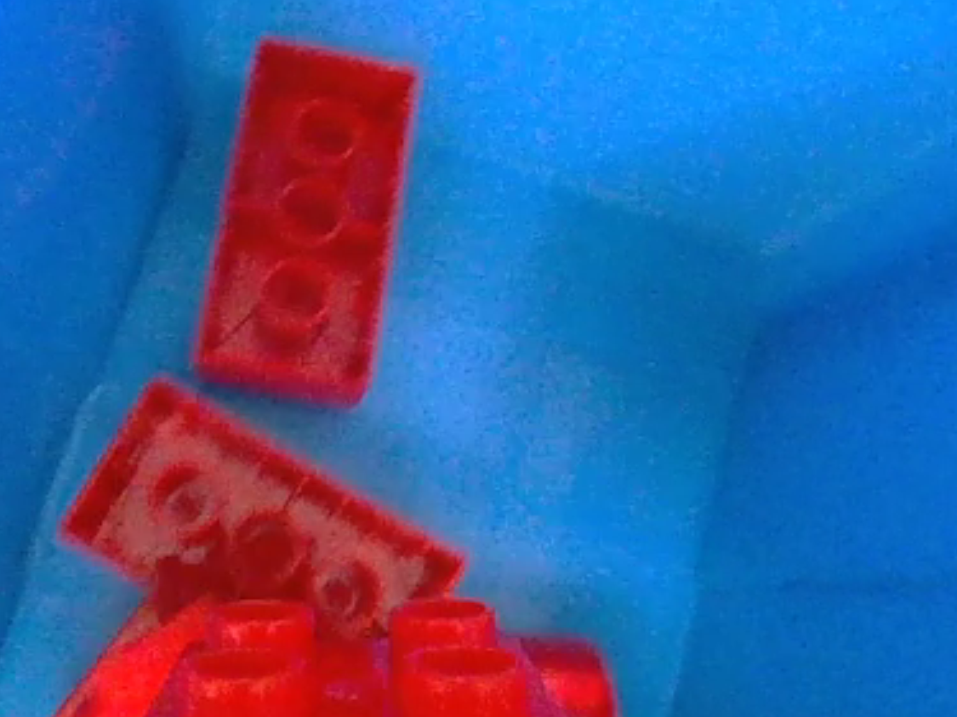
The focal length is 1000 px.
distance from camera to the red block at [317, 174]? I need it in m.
About 0.190 m.
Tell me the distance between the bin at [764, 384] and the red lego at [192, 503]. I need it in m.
About 0.115 m.
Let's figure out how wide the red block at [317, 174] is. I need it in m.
About 0.032 m.
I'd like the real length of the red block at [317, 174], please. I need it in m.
About 0.067 m.
